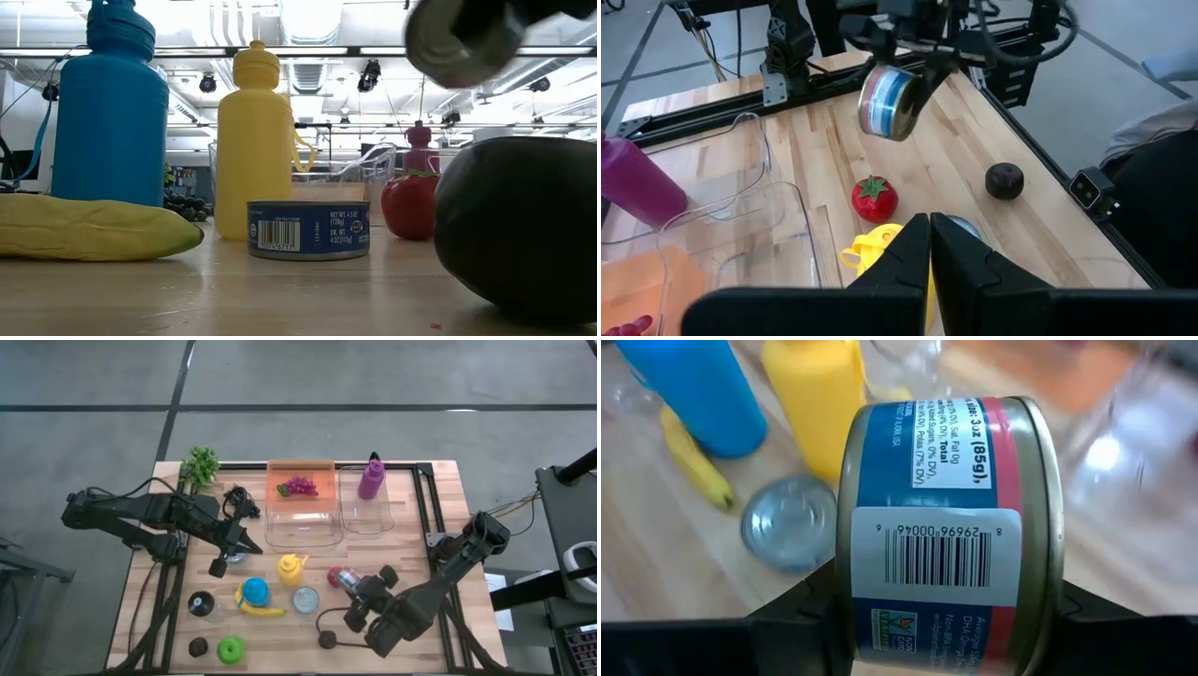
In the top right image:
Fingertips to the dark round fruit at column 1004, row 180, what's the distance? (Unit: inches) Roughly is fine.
Close to 14 in.

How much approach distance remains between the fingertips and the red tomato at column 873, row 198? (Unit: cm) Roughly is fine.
It's 28 cm.

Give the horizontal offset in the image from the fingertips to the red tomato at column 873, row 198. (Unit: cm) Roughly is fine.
I'd say 5 cm to the left.

